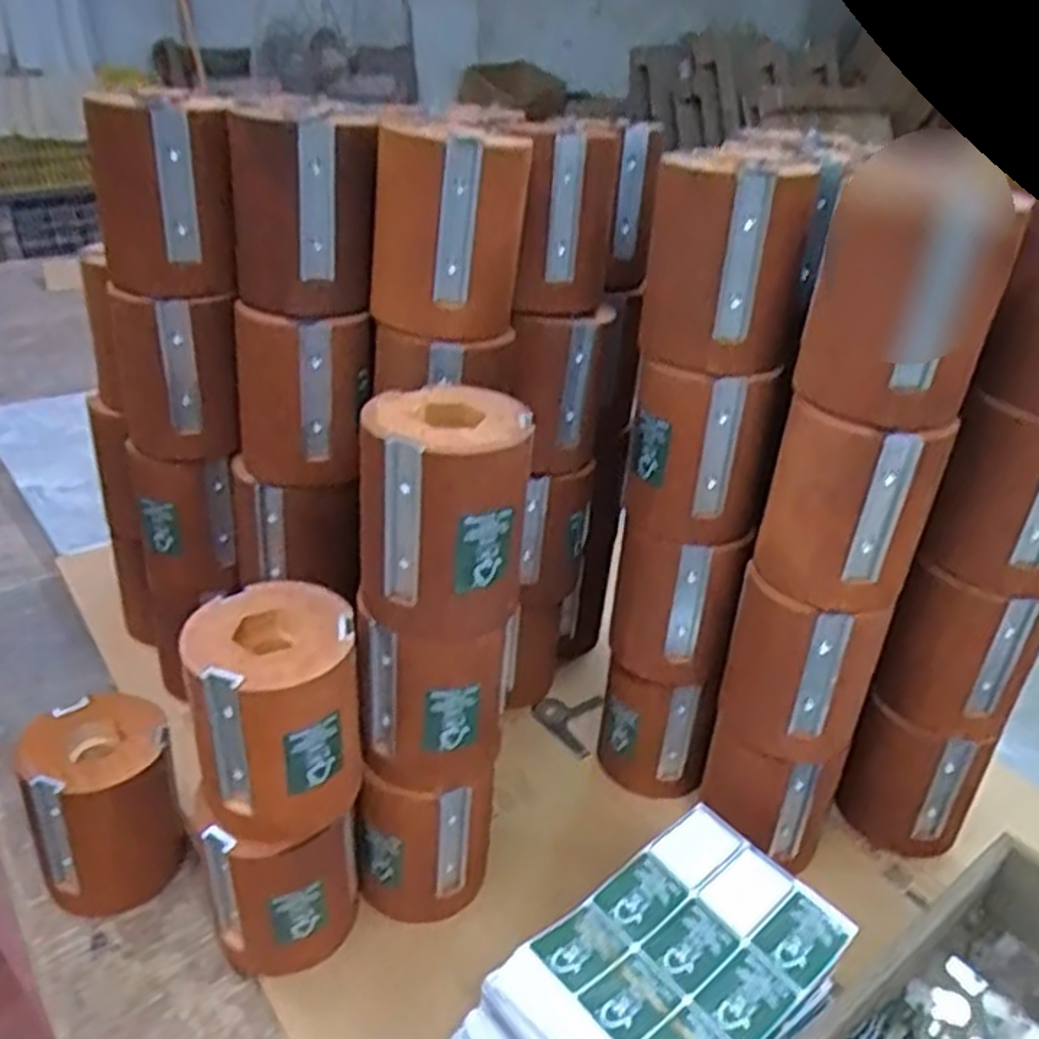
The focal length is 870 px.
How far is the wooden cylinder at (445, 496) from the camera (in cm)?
41.9
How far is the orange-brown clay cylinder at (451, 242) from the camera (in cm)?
48.5
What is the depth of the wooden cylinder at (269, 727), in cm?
42.9
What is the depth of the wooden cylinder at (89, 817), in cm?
51.1
